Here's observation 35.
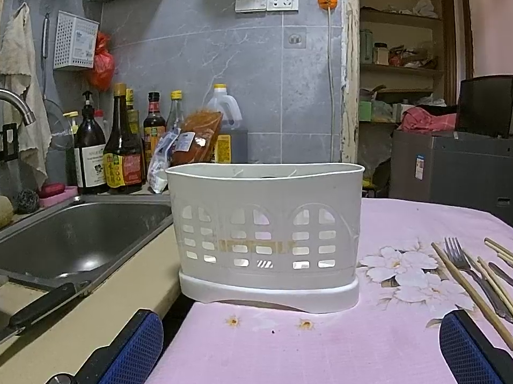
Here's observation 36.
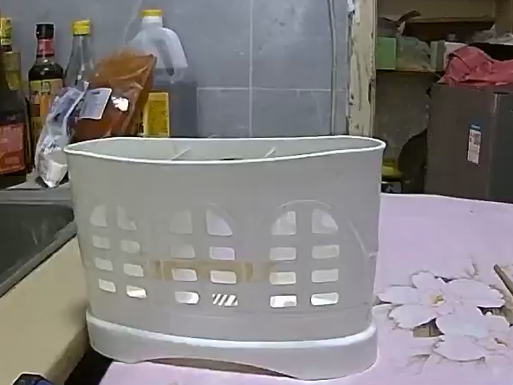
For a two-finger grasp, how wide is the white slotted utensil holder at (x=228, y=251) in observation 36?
17.7 cm
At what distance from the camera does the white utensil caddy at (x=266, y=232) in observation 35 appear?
28.1 cm
